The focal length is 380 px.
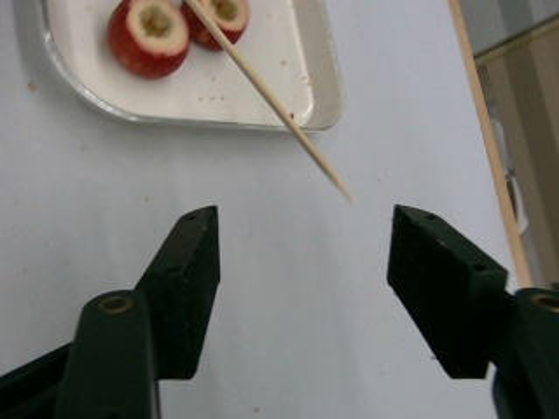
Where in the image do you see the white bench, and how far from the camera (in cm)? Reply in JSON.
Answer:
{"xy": [9, 175], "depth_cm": 12.2}

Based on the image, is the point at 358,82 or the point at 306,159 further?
the point at 358,82

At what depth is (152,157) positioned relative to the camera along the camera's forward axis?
0.513ft

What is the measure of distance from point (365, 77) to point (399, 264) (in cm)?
21.0

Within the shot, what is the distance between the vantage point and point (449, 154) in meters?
0.333

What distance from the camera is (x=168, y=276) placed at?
6.7 centimetres

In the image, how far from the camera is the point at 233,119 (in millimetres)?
183

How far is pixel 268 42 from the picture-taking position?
0.690 ft

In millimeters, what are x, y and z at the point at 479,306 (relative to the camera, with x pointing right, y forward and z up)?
(36, 69, -18)

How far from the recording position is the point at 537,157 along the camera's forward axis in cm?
123.1

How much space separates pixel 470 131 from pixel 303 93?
23.1 centimetres

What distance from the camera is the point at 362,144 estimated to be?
0.253 meters

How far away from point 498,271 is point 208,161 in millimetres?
132

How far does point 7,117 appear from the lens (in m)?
0.125

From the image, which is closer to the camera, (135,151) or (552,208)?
(135,151)

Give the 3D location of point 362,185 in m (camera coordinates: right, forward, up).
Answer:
(0.053, 0.244, 0.015)

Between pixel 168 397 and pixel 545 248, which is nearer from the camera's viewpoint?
pixel 168 397

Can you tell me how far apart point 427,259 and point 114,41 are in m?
0.134
